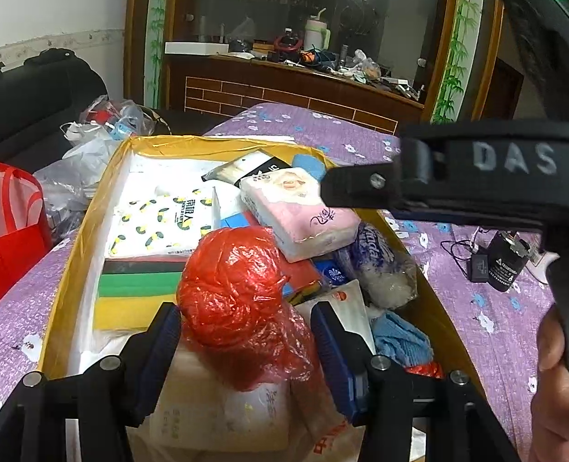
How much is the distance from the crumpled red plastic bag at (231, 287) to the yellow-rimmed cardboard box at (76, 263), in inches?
4.0
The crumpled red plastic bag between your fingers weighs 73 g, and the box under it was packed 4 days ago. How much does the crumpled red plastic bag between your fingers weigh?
73 g
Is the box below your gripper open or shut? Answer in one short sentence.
The box is open at the top.
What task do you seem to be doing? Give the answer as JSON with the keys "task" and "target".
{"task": "picking up or placing an item in a box", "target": "crumpled red plastic bag"}
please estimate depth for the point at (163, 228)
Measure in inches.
6.5
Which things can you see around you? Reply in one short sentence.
I can see an open box of packets and crumpled plastic bags, a patterned cloth, a red bag, a mirror and a cluttered wooden ledge.
